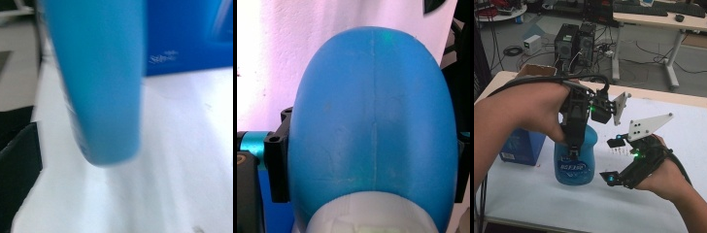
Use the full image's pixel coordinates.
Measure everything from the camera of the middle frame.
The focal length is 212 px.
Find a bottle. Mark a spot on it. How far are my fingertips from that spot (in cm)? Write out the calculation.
Where the fingertips would meet: pixel (360, 130), depth ≈ 11.4 cm
Bottle: pixel (374, 121), depth ≈ 6.7 cm
Forward = object depth - fingertip depth = 6.7 - 11.4 = -4.7 cm
Right of the fingertips ≈ 0.1 cm
Down from the fingertips ≈ -0.6 cm
Total distance = sqrt(forward^2 + right^2 + down^2) = sqrt((-4.7)^2 + 0.1^2 + (-0.6)^2) = 4.7 cm
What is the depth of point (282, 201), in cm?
8.5
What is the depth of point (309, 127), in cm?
7.1
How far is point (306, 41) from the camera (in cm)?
26.0
